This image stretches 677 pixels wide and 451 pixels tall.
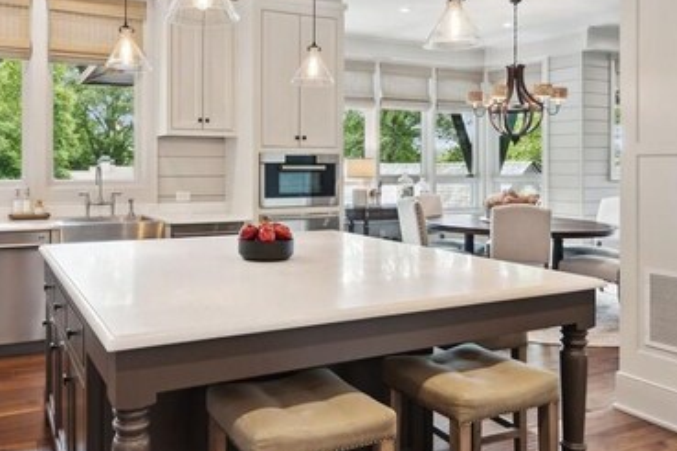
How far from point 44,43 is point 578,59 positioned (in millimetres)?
5970

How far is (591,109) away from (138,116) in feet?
17.8

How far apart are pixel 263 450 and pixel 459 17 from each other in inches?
71.8

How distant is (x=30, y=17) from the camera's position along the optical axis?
164 inches

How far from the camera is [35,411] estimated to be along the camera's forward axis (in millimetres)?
3084

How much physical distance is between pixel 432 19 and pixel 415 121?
1.77 metres

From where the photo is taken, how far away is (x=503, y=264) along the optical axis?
247 cm

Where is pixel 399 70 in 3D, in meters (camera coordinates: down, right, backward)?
(-2.01, 0.76, -7.83)

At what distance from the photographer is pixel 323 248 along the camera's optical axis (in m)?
2.80

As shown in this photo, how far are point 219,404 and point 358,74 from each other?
6259 mm

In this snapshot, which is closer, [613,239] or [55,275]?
[55,275]

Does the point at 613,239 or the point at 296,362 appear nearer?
the point at 296,362

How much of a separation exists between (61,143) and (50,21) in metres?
0.95

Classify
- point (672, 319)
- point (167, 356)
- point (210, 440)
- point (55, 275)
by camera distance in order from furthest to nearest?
point (672, 319) → point (55, 275) → point (210, 440) → point (167, 356)

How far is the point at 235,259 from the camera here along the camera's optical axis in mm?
2426

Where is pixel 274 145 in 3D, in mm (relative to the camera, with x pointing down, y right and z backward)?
(-631, -513, -4690)

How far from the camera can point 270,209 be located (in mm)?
4671

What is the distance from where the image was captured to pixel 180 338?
1437 mm

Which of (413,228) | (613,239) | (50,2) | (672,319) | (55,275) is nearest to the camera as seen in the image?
(55,275)

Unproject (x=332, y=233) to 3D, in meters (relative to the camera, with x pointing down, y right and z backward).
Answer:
(0.04, -0.04, -3.36)

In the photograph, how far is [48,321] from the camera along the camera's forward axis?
274 cm

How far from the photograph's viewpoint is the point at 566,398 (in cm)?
235
